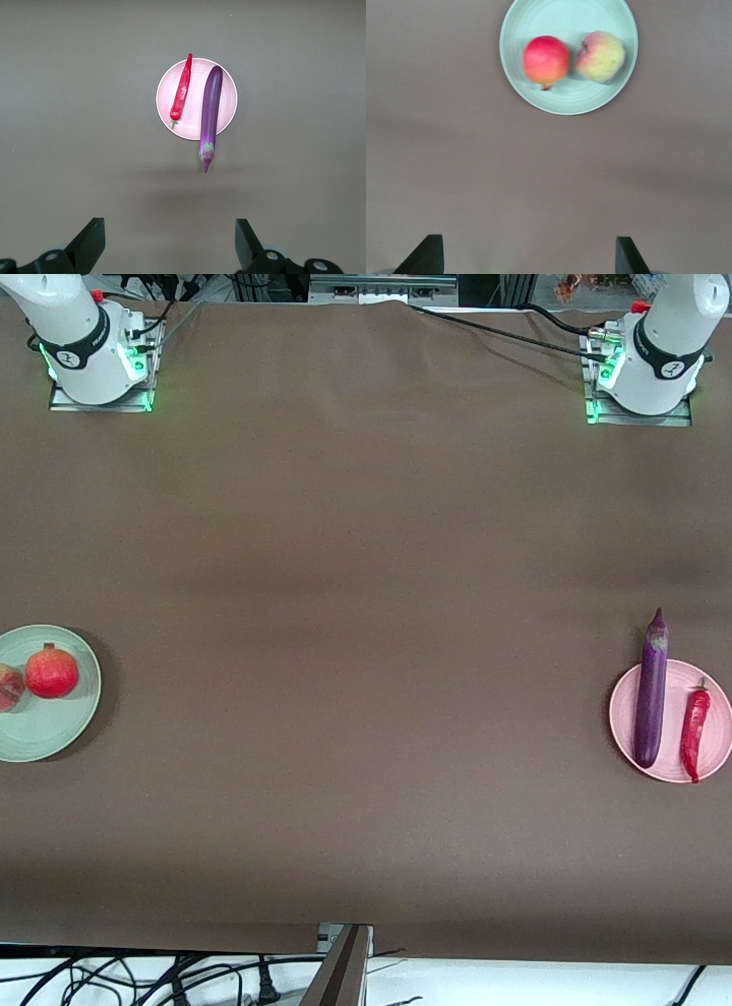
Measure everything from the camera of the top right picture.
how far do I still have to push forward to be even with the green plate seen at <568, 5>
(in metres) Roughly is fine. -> 0.35 metres ahead.
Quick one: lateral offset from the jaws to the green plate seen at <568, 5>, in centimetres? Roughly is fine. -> 4 centimetres to the right, approximately.
